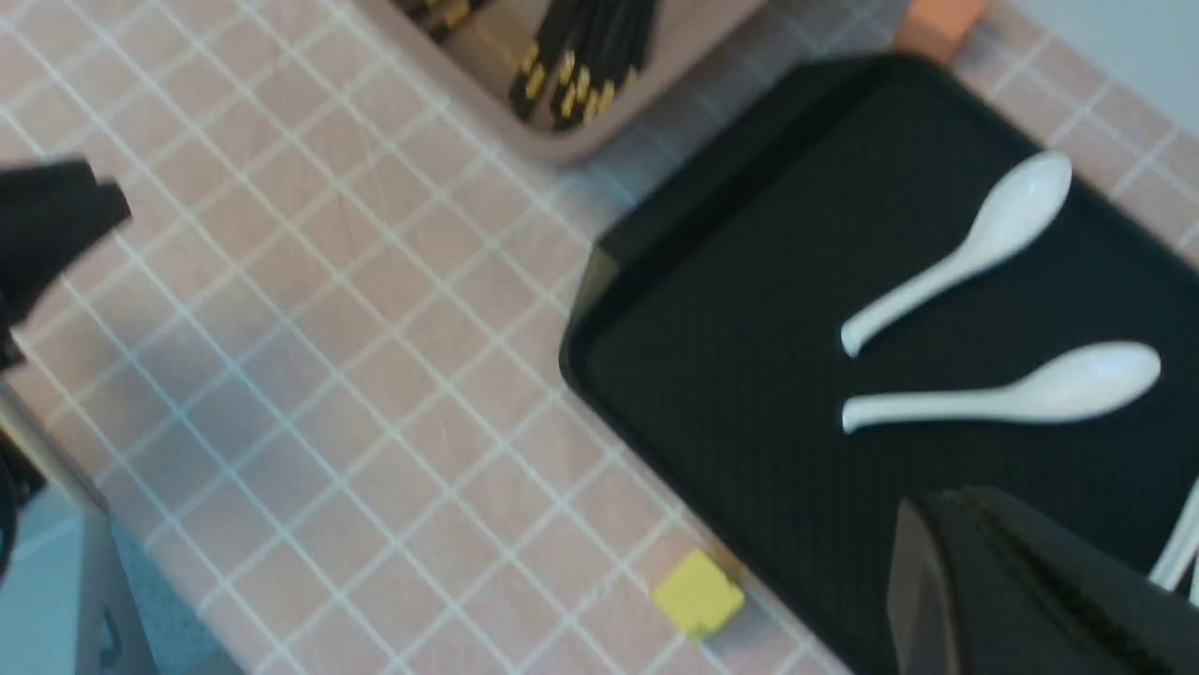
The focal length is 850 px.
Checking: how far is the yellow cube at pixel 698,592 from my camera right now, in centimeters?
42 centimeters

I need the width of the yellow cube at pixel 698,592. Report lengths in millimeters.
36 millimeters

